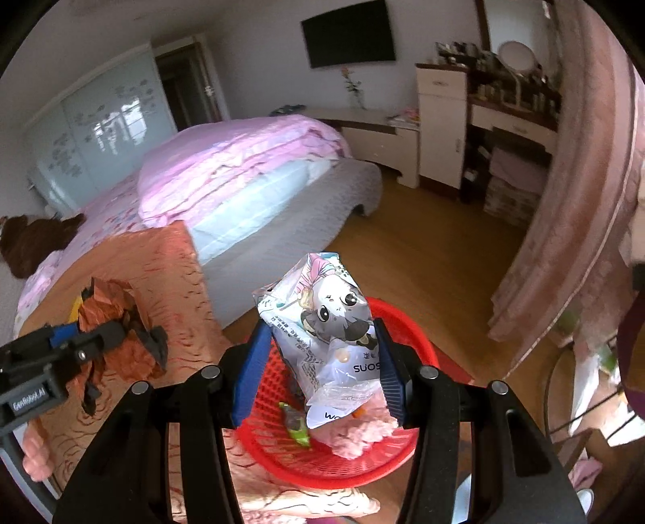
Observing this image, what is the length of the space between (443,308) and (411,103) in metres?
1.450

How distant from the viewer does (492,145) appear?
110.4 centimetres

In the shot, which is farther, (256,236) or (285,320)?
(256,236)

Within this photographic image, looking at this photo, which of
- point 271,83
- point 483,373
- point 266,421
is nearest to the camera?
point 266,421

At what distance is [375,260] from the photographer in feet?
3.538

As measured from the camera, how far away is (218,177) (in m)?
0.792

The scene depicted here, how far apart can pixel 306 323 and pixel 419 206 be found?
1.376 meters

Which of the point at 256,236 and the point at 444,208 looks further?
the point at 444,208

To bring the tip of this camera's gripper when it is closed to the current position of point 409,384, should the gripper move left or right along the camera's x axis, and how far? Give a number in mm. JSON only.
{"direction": "right", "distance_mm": 28}

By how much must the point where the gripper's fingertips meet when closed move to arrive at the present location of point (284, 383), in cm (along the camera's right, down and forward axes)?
(-4.9, 12.1, 17.4)

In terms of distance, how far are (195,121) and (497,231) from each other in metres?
4.343

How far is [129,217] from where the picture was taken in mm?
866

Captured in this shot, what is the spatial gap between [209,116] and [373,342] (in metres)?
4.273

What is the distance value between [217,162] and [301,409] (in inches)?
32.04

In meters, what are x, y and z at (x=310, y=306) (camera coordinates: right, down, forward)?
(-0.005, 0.019, 0.117)

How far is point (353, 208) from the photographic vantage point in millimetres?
1154

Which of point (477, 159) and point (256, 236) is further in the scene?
point (477, 159)

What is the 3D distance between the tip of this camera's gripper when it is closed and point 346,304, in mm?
26

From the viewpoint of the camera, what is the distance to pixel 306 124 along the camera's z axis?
940 millimetres

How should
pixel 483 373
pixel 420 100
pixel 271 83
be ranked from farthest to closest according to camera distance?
1. pixel 271 83
2. pixel 420 100
3. pixel 483 373

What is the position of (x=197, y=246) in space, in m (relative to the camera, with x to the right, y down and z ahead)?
(-0.440, -0.069, 0.808)

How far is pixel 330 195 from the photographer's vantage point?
1.021 m

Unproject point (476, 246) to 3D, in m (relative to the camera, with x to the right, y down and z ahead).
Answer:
(0.747, -0.091, 1.021)

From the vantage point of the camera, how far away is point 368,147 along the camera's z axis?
59.96 inches

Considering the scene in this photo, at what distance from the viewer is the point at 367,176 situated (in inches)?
44.04

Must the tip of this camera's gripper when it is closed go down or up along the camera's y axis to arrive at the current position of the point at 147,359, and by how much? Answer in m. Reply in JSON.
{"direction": "down", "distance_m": 0.029}

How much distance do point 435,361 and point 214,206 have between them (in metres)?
0.829
